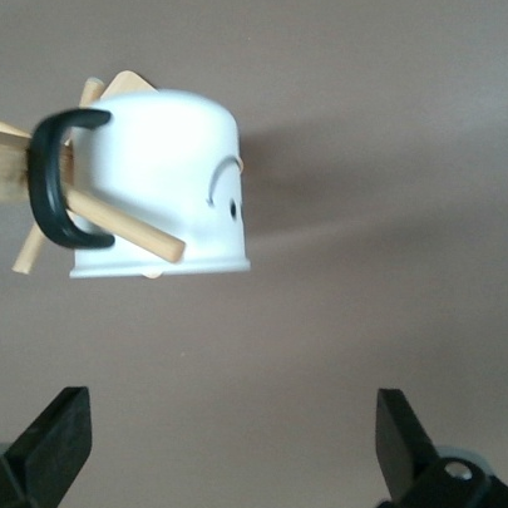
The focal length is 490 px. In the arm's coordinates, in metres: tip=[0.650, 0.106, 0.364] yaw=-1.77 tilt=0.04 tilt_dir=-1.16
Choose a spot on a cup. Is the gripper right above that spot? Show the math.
Cup: at (159, 193)
Going straight down, the gripper lands at: (245, 266)
Error right in the image ≈ -0.036 m
Error up in the image ≈ 0.076 m
Image right, in the arm's axes = (cos(yaw), sin(yaw)) = (cos(-1.77), sin(-1.77)) = (-0.198, -0.980)
Image up, in the arm's axes = (-sin(yaw), cos(yaw)) = (0.980, -0.198)
Move = error right × image right + error up × image up = -0.036 × (-0.198, -0.980) + 0.076 × (0.980, -0.198) = (0.082, 0.020) m
Goal = tip + move = (0.650, 0.106) + (0.082, 0.020) = (0.732, 0.126) m
Distance to move = √(0.082² + 0.020²) = 0.084 m
Lined up (within 0.02 m)? 0.084 ≥ 0.02, so no
